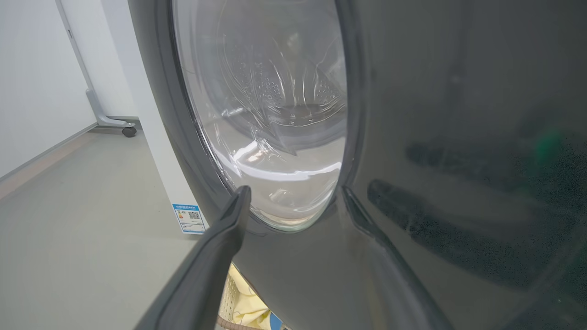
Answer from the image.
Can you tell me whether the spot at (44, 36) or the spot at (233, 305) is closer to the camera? The spot at (233, 305) is closest.
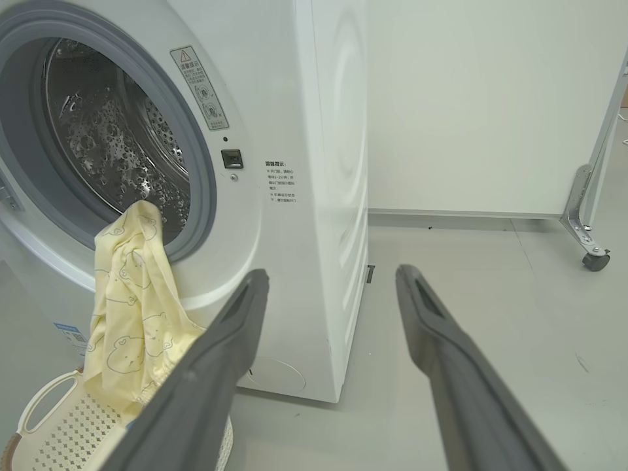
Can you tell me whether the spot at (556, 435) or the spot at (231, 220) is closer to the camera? The spot at (231, 220) is closest.
